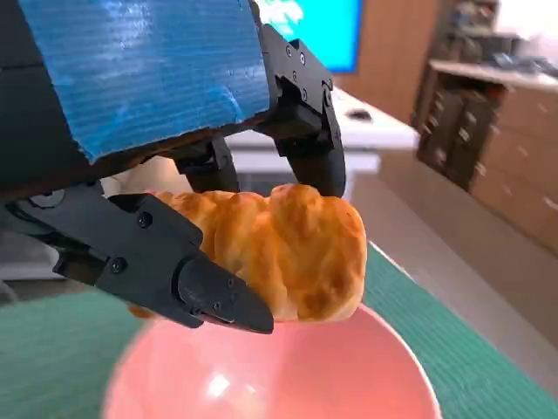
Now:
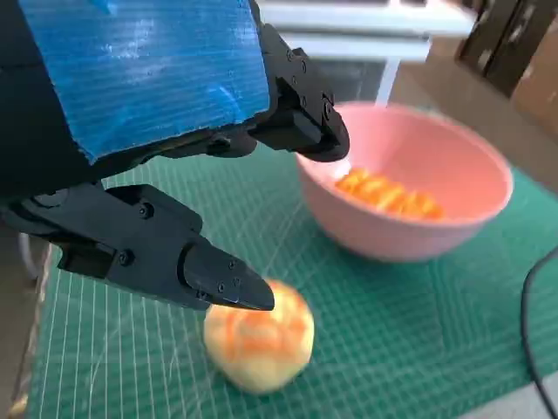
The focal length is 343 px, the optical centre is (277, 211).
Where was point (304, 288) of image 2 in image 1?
out of view
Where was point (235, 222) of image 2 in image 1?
out of view
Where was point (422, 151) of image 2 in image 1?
[338, 332]
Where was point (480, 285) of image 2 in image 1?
out of view
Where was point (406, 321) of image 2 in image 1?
out of view
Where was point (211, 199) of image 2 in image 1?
out of view
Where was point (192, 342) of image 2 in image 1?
out of view
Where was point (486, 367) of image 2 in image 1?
out of view
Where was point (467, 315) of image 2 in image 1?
out of view
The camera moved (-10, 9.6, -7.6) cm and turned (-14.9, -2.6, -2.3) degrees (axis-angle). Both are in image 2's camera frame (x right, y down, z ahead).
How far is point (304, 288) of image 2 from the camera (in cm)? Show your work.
Match in image 1: out of view, so can't triangulate
Estimated depth ≈ 30.3 cm
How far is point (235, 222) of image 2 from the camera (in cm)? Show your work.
Match in image 1: out of view, so can't triangulate
Estimated depth ≈ 35.8 cm
